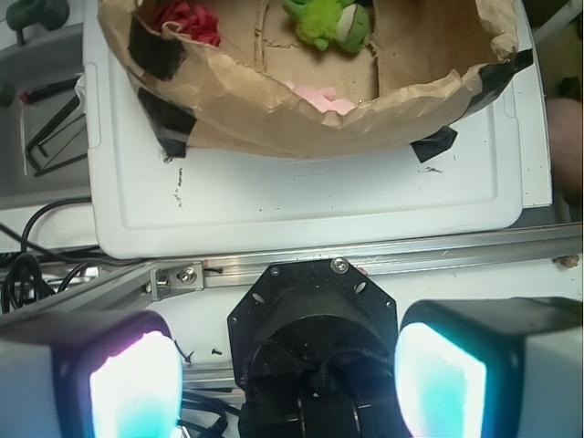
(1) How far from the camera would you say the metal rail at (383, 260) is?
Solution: 27.6 cm.
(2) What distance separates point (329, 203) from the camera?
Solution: 28.0 cm.
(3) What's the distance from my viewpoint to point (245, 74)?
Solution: 16.1 cm.
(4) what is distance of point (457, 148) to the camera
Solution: 27.8 cm.
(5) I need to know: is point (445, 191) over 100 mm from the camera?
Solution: Yes.
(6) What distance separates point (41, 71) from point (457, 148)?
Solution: 44.1 cm.
